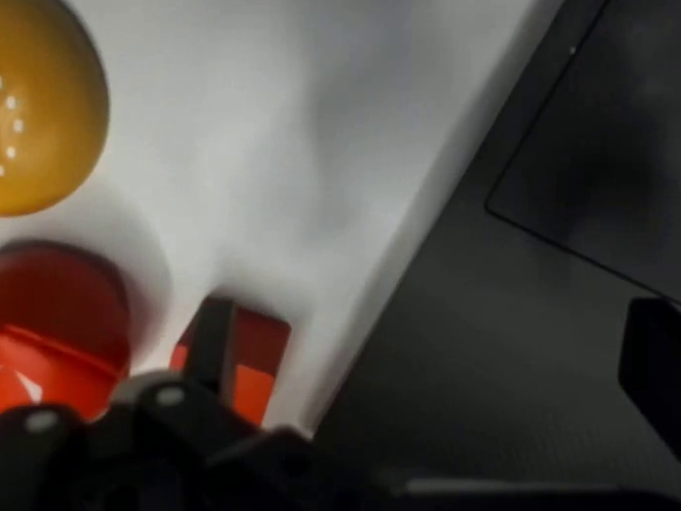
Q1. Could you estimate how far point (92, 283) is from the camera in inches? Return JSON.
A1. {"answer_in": 7.6}

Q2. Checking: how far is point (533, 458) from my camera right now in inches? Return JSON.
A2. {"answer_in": 8.8}

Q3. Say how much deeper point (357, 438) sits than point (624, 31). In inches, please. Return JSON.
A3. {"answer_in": 1.9}

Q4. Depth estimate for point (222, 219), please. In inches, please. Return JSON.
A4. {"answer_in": 7.9}

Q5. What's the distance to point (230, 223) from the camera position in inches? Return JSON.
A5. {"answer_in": 7.9}

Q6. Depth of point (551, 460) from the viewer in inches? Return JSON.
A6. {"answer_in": 8.7}

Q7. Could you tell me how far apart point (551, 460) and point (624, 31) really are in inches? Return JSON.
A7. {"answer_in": 4.9}

